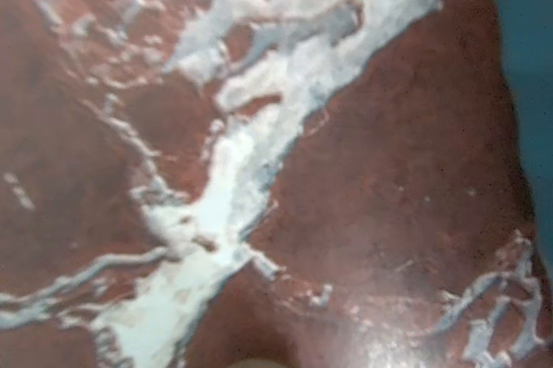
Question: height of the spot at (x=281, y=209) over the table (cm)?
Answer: 0.0

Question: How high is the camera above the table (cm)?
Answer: 9.7

